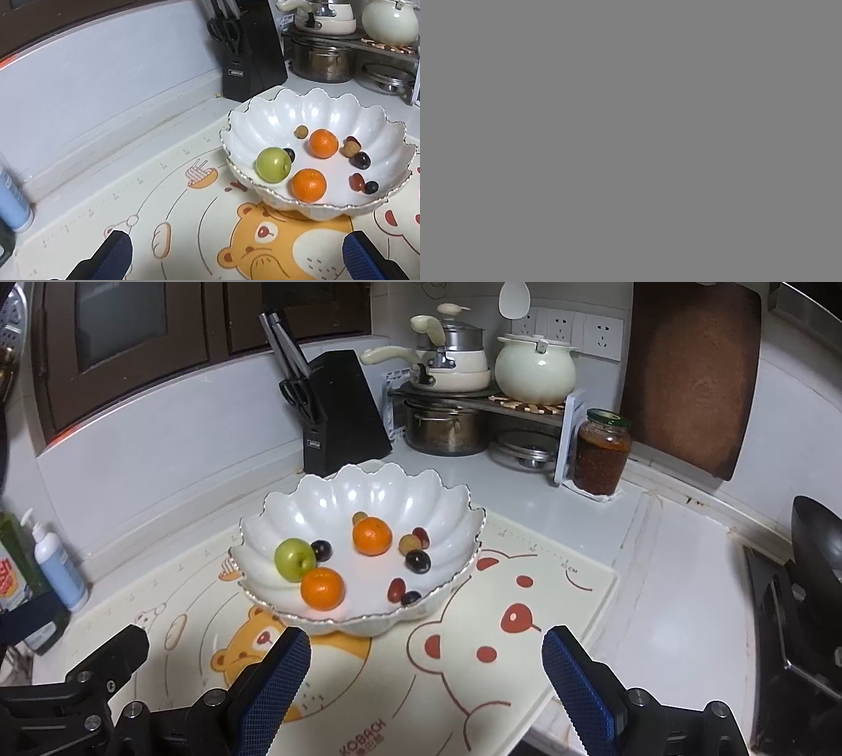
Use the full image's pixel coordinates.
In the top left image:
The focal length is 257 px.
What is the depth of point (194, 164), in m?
0.427
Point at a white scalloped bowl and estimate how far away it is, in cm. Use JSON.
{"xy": [386, 135], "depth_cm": 36.9}
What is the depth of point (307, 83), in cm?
66.2
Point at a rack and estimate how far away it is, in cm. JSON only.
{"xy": [327, 43], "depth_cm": 58.7}
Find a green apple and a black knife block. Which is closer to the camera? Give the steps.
Green apple: at (273, 165), depth ≈ 33.5 cm
Black knife block: at (254, 51), depth ≈ 51.3 cm
Comparison: 33.5 < 51.3
Closer: green apple
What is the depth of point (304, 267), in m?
0.264
